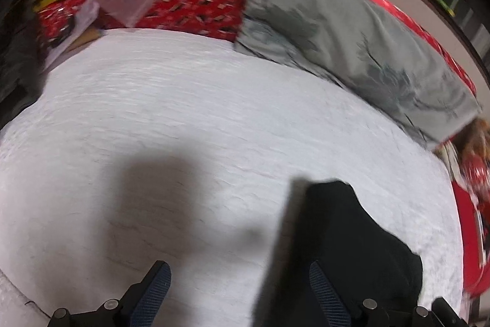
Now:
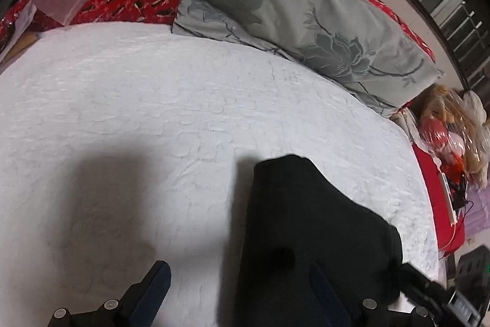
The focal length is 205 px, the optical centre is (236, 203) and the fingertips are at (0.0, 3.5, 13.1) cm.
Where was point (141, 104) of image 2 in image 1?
[208, 116]
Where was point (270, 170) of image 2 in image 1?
[317, 192]
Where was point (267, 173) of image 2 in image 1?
[314, 193]
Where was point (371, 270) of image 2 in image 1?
[391, 292]
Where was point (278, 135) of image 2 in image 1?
[328, 161]
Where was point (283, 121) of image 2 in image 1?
[334, 148]
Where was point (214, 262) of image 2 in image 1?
[260, 262]
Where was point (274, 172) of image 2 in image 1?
[319, 194]
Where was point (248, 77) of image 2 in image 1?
[305, 103]
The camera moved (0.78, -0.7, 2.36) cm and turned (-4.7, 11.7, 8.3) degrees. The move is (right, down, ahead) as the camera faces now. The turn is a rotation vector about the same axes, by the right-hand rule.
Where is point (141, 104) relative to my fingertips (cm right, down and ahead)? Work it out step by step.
In image 1: (208, 116)
Lens distortion: too large to triangulate
Depth ≈ 17.8 cm
Right of the camera ≈ -9.9 cm
Down from the camera ≈ -10.3 cm
From the fingertips = (right, down, depth) - fingertips = (-9.9, -10.3, 17.8) - (0.0, 3.5, 13.1) = (-9.9, -13.8, 4.7) cm
Between the fingers? no
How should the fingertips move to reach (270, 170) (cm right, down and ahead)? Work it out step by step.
In image 1: (317, 192)
Lens distortion: small
With the camera's turn undone = (317, 192) rotated by (4.7, -11.7, -8.3) degrees = (269, 168)
Parallax in y = 168 - 170 = -2 px, too small to triangulate
Depth ≈ 17.4 cm
Right of the camera = (x - centre x) * depth / focal length = (270 - 236) * 17.4 / 205 = 2.9 cm
Down from the camera = (y - centre y) * depth / focal length = (170 - 203) * 17.4 / 205 = -2.8 cm
From the fingertips = (right, down, depth) - fingertips = (2.9, -2.8, 17.4) - (0.0, 3.5, 13.1) = (2.9, -6.3, 4.3) cm
Between the fingers? no
